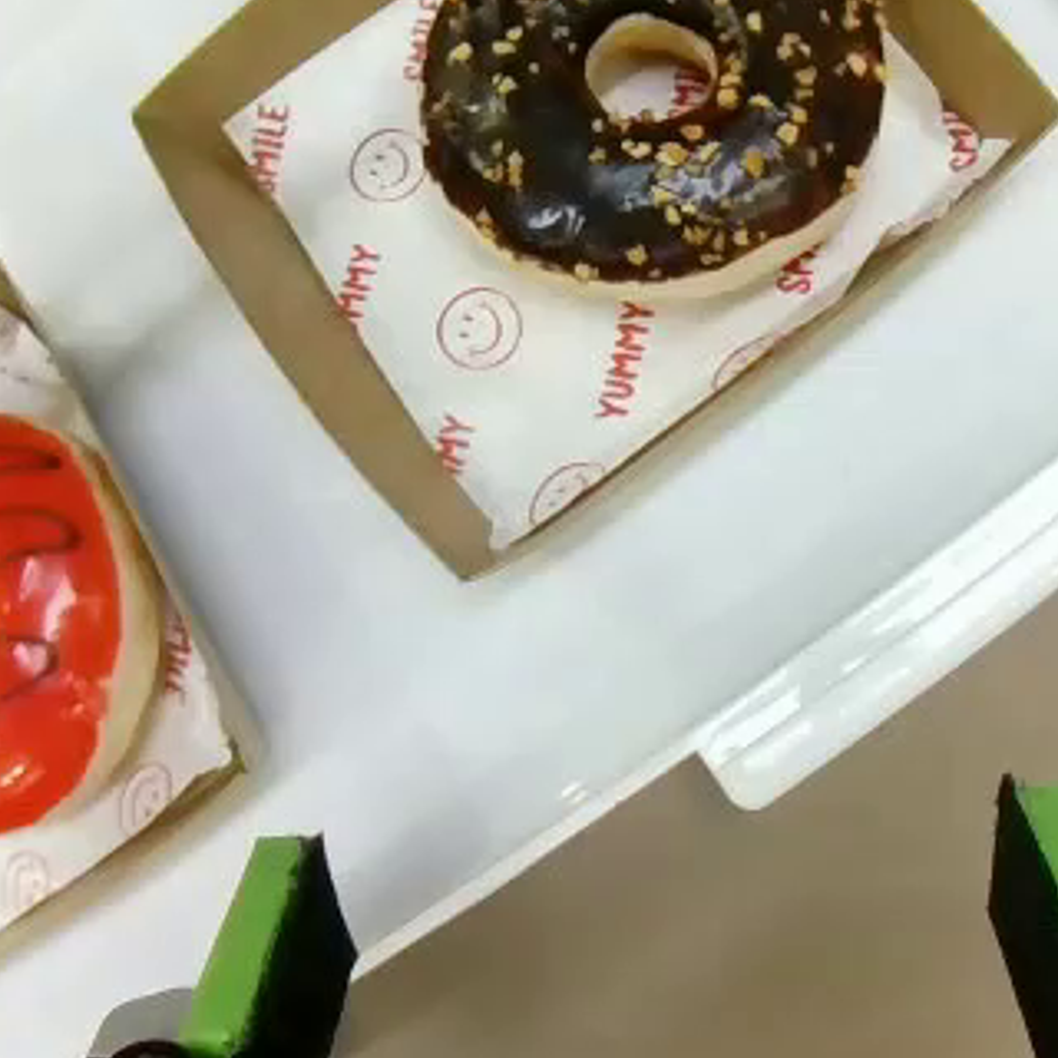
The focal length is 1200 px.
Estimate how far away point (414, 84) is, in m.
0.26
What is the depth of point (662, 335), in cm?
23.7
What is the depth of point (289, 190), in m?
0.26
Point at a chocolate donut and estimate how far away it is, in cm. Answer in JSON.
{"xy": [682, 206], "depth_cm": 20.7}
